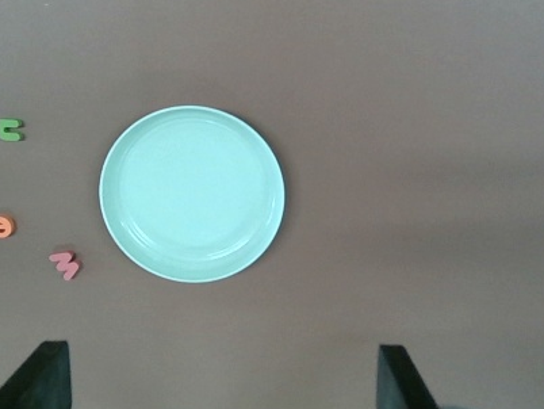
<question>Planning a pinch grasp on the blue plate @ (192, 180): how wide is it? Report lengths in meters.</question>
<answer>0.199</answer>
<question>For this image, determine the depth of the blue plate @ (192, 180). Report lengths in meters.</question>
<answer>0.581</answer>
